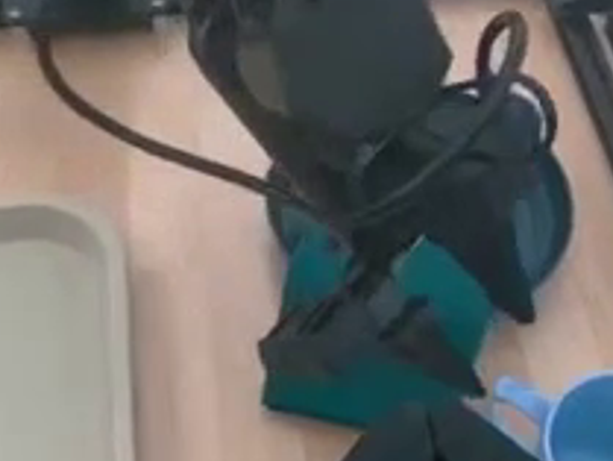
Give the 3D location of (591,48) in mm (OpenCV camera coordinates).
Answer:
(220, -139, 734)

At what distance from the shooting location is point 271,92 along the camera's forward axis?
15.54 inches

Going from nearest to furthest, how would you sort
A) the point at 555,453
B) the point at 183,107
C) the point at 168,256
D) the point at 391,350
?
the point at 391,350 → the point at 555,453 → the point at 168,256 → the point at 183,107

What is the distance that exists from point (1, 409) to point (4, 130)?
0.742ft

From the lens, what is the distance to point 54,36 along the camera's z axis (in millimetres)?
749

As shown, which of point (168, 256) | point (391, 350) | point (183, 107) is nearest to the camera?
point (391, 350)

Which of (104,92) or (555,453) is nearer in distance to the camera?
(555,453)

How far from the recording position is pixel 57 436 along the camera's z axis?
1.777ft

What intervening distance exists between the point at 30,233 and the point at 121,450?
179 mm

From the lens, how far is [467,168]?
0.401 meters

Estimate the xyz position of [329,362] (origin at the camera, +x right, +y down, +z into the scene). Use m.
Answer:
(0.010, 0.057, 0.406)

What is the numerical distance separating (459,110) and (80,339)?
29.3 centimetres

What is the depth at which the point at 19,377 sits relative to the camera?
0.566 m

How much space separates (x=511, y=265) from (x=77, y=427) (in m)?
0.265

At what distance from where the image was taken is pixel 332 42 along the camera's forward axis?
0.355m

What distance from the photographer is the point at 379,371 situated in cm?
54.0

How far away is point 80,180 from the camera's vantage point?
66.1cm

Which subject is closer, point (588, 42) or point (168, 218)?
point (168, 218)

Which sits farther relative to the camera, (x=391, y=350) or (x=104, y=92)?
(x=104, y=92)

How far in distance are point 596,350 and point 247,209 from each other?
0.809ft

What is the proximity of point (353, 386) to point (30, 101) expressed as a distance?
338mm

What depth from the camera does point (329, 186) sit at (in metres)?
0.427

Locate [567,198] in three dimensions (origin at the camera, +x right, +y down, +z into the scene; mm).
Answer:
(172, -21, 620)
